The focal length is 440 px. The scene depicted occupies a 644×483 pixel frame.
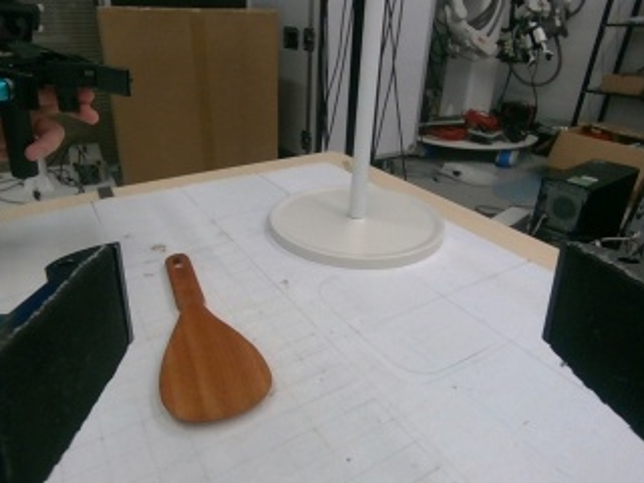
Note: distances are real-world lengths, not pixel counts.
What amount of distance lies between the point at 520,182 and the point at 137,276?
2735 millimetres

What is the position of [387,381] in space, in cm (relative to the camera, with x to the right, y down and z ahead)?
(4.6, 9.9, 31.4)

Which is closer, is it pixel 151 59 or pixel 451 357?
pixel 451 357

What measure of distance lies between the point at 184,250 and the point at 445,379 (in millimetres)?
297

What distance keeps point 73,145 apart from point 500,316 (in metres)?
2.66

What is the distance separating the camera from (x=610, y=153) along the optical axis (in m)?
2.52

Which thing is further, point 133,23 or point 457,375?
point 133,23

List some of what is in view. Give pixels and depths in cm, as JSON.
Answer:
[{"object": "brown board", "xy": [192, 85], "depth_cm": 198.1}]

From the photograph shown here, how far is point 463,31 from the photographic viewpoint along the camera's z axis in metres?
2.94

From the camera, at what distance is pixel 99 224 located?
1.712ft

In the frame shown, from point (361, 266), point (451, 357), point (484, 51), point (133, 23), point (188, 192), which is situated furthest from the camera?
point (484, 51)

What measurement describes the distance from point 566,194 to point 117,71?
5.378 feet

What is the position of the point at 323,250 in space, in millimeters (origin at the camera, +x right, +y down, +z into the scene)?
(0, 9, 458)

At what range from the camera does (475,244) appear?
0.51 metres

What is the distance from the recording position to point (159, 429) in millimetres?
267

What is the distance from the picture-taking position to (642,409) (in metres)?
0.07

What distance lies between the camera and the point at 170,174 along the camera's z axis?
211.6 centimetres

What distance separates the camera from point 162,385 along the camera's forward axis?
290 mm
